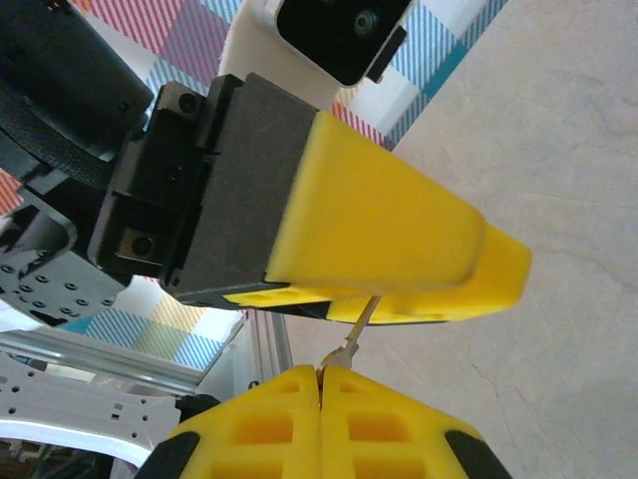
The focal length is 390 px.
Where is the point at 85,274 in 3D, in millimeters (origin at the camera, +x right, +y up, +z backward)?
(-113, -17, -191)

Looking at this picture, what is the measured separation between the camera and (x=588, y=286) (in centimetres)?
28.0

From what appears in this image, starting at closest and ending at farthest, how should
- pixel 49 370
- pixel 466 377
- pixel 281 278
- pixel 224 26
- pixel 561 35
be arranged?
pixel 281 278, pixel 466 377, pixel 561 35, pixel 224 26, pixel 49 370

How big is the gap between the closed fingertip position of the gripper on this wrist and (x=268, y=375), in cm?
54.6

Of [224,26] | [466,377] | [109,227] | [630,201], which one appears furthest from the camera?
[224,26]

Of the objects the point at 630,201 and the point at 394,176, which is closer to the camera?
the point at 394,176

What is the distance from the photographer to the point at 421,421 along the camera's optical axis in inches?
2.60

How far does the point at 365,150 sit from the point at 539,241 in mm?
311

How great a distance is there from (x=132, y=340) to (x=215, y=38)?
1.873ft

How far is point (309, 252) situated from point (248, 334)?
2.257 feet

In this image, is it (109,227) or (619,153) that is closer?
(109,227)

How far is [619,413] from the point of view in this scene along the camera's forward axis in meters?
0.24

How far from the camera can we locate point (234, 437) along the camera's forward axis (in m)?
0.07

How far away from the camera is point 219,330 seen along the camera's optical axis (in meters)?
0.80

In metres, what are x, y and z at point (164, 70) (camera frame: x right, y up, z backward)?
(-0.205, 0.233, -0.533)

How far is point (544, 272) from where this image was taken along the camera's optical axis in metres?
0.31

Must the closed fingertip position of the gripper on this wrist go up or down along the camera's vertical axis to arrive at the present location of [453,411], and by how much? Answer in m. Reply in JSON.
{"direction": "down", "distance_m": 0.108}

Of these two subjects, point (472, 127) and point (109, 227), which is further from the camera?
point (472, 127)

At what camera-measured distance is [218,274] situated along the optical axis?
0.09 metres

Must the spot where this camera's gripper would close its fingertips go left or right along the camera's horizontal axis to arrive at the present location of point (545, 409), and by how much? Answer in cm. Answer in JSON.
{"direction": "right", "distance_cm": 15.9}

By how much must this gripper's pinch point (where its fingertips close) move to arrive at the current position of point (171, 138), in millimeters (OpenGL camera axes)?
(-43, 65, -22)

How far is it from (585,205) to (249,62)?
0.966ft

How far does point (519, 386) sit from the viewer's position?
290 millimetres

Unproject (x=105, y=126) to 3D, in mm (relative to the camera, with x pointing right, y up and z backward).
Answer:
(-80, 44, -148)

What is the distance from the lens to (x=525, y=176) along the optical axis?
0.36m

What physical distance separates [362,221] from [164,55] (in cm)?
55.5

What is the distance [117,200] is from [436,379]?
325 millimetres
